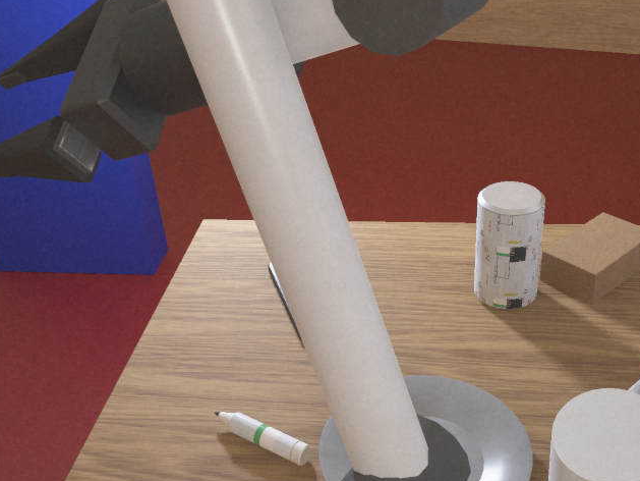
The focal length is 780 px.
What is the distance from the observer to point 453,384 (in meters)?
0.707

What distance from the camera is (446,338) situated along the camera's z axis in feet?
2.587

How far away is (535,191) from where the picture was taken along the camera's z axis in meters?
0.784

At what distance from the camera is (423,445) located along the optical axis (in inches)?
15.31

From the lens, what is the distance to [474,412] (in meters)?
0.684

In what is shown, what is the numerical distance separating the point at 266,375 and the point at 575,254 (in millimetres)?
352

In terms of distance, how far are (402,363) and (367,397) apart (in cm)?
40.6

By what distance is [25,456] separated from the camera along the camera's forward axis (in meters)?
1.722

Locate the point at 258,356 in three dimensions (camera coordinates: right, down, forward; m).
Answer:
(-0.061, 0.116, 0.787)

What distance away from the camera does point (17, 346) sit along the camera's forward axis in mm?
2054

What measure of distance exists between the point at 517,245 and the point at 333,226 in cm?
47.4

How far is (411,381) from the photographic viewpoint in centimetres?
71.4

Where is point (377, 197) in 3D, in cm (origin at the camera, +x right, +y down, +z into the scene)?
(19.4, -14.4, 260.2)

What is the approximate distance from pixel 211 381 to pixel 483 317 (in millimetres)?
288

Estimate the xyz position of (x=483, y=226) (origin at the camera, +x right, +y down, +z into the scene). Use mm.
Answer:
(164, -14, 783)

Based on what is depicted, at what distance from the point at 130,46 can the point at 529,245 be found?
51.3 cm

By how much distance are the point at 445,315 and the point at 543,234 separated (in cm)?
20.1

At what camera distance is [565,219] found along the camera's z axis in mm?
2397
